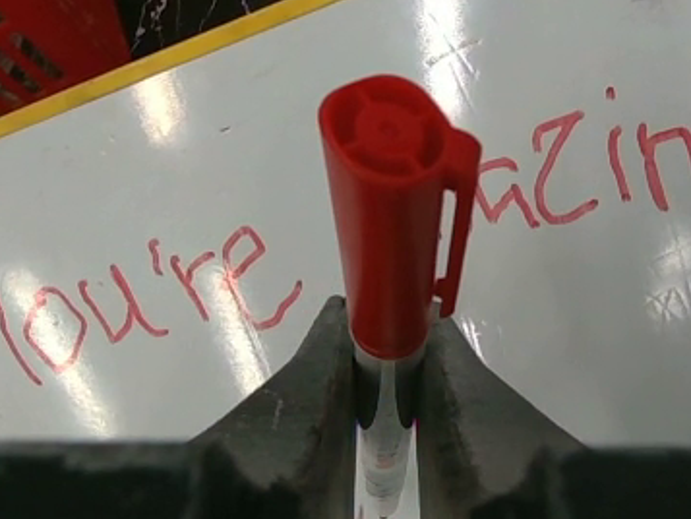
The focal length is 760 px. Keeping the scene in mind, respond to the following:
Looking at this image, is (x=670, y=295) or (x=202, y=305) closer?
(x=670, y=295)

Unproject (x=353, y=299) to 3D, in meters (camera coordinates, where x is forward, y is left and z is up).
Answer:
(0.090, -0.001, -0.005)

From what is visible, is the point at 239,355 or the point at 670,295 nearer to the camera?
the point at 670,295

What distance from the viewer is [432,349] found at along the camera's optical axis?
11.3cm

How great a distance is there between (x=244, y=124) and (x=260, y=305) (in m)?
0.05

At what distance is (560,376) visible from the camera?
21.5 centimetres

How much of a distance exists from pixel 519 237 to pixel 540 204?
1.1 centimetres

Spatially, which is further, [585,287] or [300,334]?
[300,334]

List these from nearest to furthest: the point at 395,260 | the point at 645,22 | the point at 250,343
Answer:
the point at 395,260, the point at 645,22, the point at 250,343

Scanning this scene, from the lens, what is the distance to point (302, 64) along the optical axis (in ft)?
0.71

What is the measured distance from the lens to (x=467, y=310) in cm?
21.8

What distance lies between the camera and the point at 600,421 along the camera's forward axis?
215 millimetres

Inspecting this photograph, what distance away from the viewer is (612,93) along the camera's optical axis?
19.6cm

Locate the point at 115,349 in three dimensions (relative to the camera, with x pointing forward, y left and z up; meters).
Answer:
(0.251, 0.074, -0.029)

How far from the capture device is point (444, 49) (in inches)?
8.07

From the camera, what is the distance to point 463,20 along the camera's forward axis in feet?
0.66

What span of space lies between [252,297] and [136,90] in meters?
0.07

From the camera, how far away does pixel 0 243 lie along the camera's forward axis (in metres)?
0.25

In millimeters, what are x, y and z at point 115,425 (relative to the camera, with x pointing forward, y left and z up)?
(257, 75, -54)

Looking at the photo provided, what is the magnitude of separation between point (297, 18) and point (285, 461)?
16.4cm

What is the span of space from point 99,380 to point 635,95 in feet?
0.61

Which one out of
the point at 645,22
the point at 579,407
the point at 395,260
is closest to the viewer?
the point at 395,260

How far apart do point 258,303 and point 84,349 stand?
63 mm
